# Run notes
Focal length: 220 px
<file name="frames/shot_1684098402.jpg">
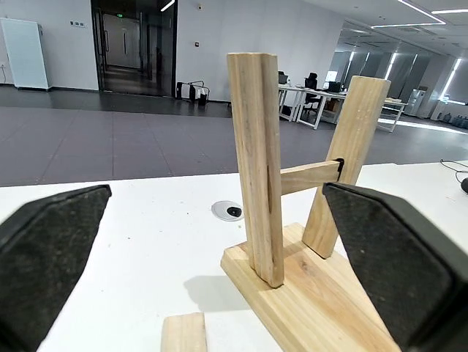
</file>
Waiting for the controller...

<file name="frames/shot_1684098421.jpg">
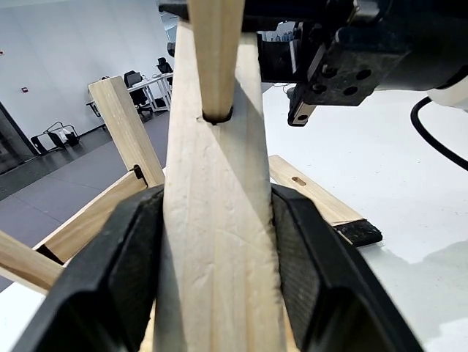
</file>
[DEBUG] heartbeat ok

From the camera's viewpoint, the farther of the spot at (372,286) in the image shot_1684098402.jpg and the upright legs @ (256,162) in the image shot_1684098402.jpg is the upright legs @ (256,162) in the image shot_1684098402.jpg.
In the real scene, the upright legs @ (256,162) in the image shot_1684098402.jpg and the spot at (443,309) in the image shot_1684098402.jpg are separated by 5.7 inches, point to point.
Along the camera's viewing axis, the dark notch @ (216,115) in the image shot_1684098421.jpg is 3.4 inches out.
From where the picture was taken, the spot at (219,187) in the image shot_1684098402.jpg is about 18.7 inches away.
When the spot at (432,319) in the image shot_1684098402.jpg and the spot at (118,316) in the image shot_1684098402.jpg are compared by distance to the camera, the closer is the spot at (432,319) in the image shot_1684098402.jpg.
